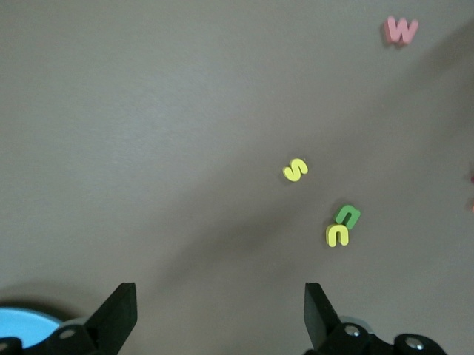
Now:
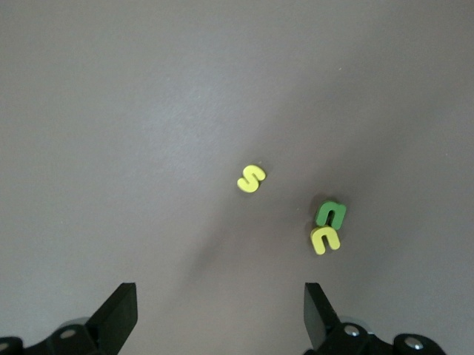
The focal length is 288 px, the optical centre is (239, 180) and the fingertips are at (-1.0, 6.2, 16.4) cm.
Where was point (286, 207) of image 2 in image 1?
[315, 201]
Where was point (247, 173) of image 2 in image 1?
[294, 164]
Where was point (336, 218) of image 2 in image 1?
[351, 220]
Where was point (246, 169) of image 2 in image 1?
[294, 161]
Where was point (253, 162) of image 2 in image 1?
[300, 157]
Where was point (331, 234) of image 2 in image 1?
[344, 231]
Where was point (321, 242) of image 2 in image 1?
[334, 237]
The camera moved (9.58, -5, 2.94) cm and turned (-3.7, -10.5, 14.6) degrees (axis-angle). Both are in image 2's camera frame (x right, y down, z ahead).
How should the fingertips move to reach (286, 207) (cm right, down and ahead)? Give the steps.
In image 1: (315, 201)
Lens distortion: small
Without the rotation = (315, 201) rotated by (3.7, 10.5, -14.6) degrees = (375, 155)
Disparity in x = 375 - 286 = 89 px
Pixels from centre = 375 - 239 = 136 px
Depth = (focal length × move right - pixels from centre × move ahead) / disparity = (288 × 9.58 - 136 × 2.94) / 89 = (2759.04 - 399.84) / 89 = 2359.2 / 89 = 26.5 cm
Right of the camera = (x - centre x) × depth / focal length = (286 - 239) × 26.5 / 288 = 4.3 cm
Down from the camera = (y - centre y) × depth / focal length = (207 - 180) × 26.5 / 288 = 2.5 cm
Offset = (right, down, depth) - fingertips = (4.3, 2.5, 26.5) - (-1.0, 6.2, 16.4) = (5.3, -3.7, 10.1) cm
Between the fingers? no
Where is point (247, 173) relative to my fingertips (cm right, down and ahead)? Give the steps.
In image 1: (294, 164)
Lens distortion: small
Without the rotation = (294, 164) rotated by (3.7, 10.5, -14.6) degrees = (343, 123)
Disparity in x = 343 - 247 = 96 px
Pixels from centre = 343 - 239 = 104 px
Depth = (focal length × move right - pixels from centre × move ahead) / disparity = (288 × 9.58 - 104 × 2.94) / 96 = (2759.04 - 305.76) / 96 = 2453.28 / 96 = 25.6 cm
Right of the camera = (x - centre x) × depth / focal length = (247 - 239) × 25.6 / 288 = 0.7 cm
Down from the camera = (y - centre y) × depth / focal length = (173 - 180) × 25.6 / 288 = -0.6 cm
Offset = (right, down, depth) - fingertips = (0.7, -0.6, 25.6) - (-1.0, 6.2, 16.4) = (1.7, -6.8, 9.2) cm
Between the fingers? no
